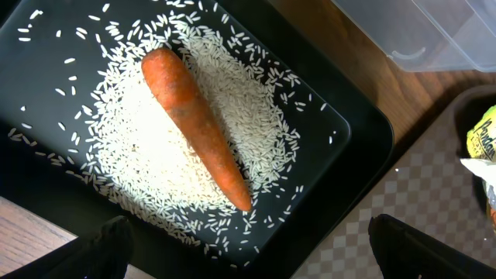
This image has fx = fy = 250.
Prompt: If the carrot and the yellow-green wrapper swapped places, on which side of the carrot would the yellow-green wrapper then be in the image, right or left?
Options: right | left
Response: left

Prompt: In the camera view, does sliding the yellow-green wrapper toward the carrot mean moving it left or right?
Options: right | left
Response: left

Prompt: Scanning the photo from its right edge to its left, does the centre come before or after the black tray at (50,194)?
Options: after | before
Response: before

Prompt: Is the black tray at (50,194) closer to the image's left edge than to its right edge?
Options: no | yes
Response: yes

